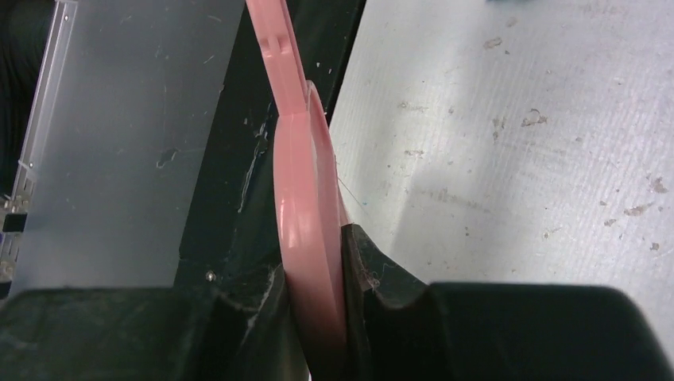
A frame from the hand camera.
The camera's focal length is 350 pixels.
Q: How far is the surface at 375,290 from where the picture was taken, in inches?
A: 3 inches
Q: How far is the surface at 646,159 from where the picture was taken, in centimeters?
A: 19 centimeters
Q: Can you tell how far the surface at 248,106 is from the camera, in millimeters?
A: 335 millimeters
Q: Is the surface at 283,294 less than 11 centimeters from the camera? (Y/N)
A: Y
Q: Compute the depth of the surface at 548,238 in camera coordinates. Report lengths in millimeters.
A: 208 millimeters
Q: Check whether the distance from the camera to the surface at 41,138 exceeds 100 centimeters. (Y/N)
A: N
